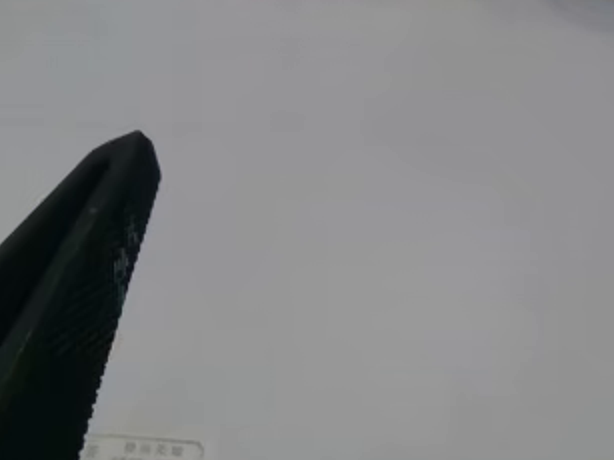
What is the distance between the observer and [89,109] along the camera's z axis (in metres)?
0.367

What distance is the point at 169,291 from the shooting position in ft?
0.932

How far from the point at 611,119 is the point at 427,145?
12.0 centimetres

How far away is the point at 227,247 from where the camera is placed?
0.989ft

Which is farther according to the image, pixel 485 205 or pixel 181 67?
pixel 181 67

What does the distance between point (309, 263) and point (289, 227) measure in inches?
0.95

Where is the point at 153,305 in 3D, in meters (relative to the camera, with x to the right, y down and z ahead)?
(-0.063, 0.031, 0.279)

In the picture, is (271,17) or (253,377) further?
(271,17)

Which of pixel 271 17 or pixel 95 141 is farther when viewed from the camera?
pixel 271 17

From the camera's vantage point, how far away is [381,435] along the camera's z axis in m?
0.241

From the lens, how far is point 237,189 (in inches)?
12.89

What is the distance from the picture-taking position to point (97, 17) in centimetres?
43.5

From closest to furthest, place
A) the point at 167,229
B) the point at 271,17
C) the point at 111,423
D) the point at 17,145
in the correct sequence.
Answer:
the point at 111,423, the point at 167,229, the point at 17,145, the point at 271,17

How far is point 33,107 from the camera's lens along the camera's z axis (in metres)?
0.367

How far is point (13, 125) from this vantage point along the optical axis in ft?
1.173

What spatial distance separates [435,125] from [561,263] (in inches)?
4.38

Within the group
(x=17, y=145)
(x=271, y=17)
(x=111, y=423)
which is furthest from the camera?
(x=271, y=17)

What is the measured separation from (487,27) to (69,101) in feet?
0.917

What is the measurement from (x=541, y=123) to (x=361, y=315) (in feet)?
0.581

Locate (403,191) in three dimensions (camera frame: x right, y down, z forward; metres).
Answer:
(0.049, -0.020, 0.329)

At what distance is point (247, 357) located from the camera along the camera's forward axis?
26.2cm

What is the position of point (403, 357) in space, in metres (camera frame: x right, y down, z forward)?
(0.039, 0.051, 0.264)

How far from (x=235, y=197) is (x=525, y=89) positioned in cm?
19.9
